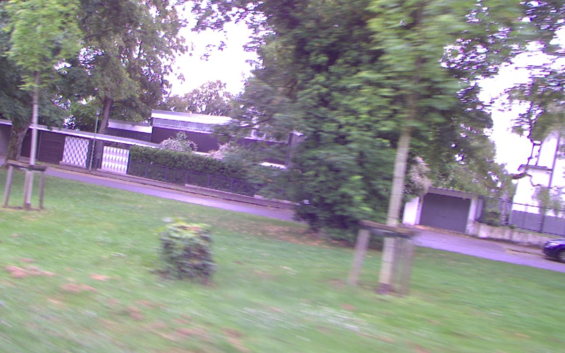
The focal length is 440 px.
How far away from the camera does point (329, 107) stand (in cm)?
1245

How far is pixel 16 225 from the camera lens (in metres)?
8.03

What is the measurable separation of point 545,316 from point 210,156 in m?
29.7

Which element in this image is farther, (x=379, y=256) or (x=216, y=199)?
(x=216, y=199)

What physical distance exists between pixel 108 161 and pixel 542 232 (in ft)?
107

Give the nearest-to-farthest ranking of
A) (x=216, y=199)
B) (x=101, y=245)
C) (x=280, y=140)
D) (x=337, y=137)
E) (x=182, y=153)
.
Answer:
(x=101, y=245), (x=337, y=137), (x=280, y=140), (x=216, y=199), (x=182, y=153)

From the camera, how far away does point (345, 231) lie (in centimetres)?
1166

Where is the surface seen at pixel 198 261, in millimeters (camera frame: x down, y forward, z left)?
(1108, 5957, 1154)

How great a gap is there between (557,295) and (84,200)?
13279 mm

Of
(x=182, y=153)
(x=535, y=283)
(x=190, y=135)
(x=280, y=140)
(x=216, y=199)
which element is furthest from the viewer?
(x=190, y=135)

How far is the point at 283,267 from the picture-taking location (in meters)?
7.72

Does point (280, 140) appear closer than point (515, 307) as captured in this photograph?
No

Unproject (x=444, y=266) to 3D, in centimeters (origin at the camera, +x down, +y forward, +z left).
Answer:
(205, 1069, -381)

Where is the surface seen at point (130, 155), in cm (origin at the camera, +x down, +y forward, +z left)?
(-170, 3712, 1293)

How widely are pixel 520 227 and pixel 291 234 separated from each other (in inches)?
691

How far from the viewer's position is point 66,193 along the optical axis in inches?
630

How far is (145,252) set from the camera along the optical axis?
745cm

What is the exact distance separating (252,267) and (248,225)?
657 cm

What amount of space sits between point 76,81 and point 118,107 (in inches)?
1254

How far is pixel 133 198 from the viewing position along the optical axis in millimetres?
17620

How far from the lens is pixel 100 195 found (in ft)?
54.3

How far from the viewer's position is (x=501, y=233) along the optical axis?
83.0ft
